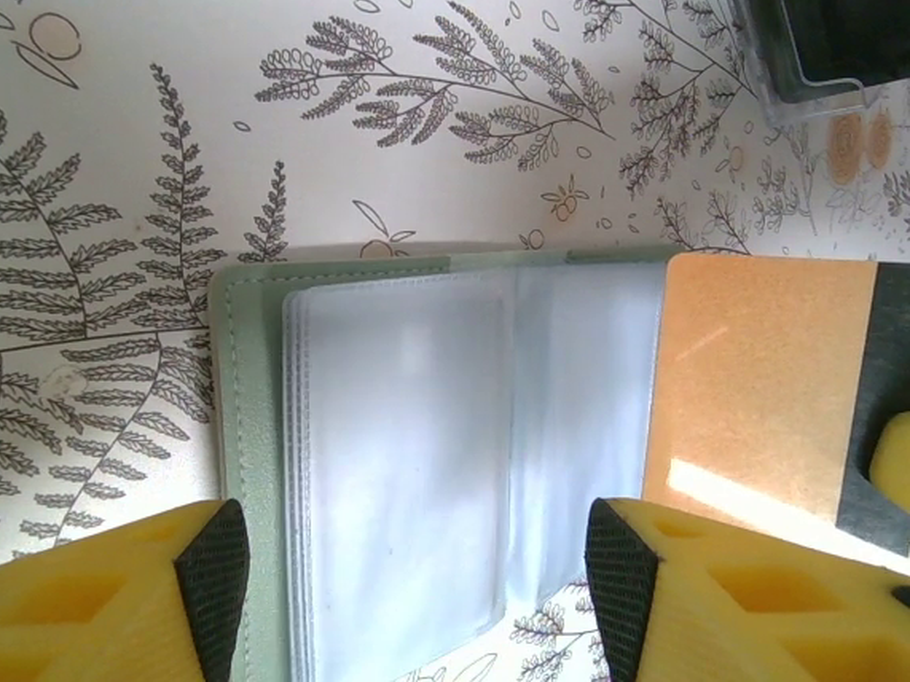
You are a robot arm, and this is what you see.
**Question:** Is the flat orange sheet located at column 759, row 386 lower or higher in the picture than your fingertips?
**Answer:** The flat orange sheet located at column 759, row 386 is higher in the picture.

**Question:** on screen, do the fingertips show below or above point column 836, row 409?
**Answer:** In the picture, the fingertips are below point column 836, row 409.

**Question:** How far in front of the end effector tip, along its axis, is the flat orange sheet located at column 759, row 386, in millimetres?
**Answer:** Around 32 mm forward.

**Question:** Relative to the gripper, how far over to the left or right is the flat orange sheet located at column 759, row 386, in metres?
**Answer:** Looks like 0.067 m right.

